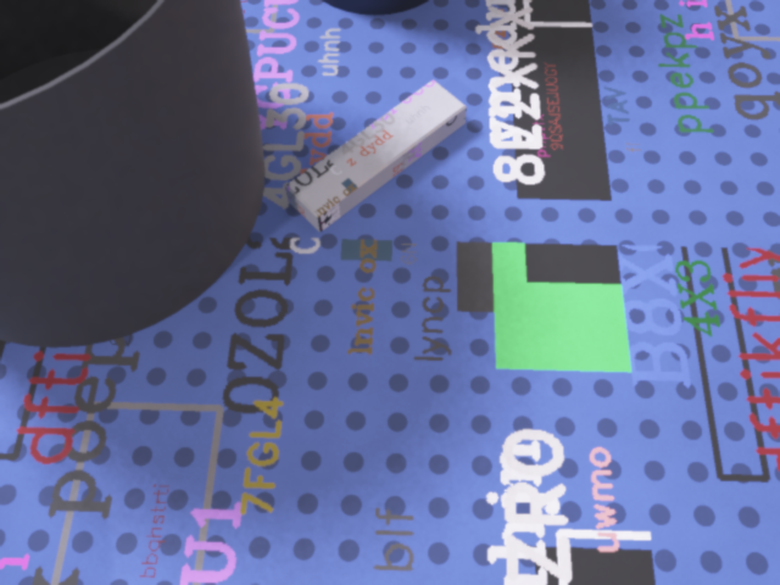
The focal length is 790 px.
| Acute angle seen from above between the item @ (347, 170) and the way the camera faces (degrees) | 49° |
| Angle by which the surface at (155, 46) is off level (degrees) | 90° |
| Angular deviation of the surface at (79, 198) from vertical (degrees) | 2° |
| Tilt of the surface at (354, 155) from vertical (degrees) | 90° |
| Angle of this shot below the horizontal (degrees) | 63° |
